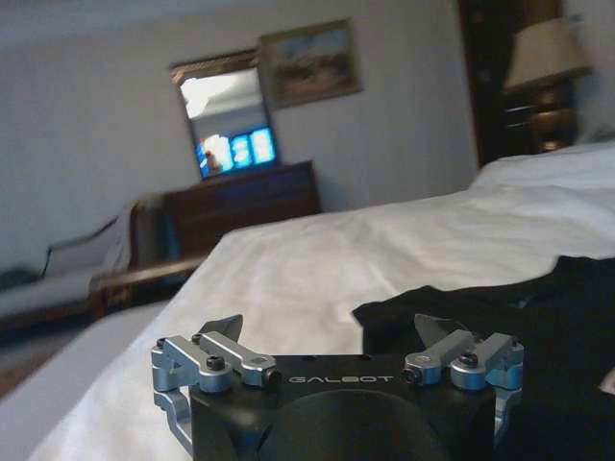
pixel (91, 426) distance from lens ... 34 centimeters.
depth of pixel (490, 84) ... 321 centimeters.
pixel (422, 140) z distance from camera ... 339 centimeters.
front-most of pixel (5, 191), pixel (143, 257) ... Pixel (143, 257).
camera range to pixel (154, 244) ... 282 centimeters.
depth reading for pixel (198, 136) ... 318 centimeters.
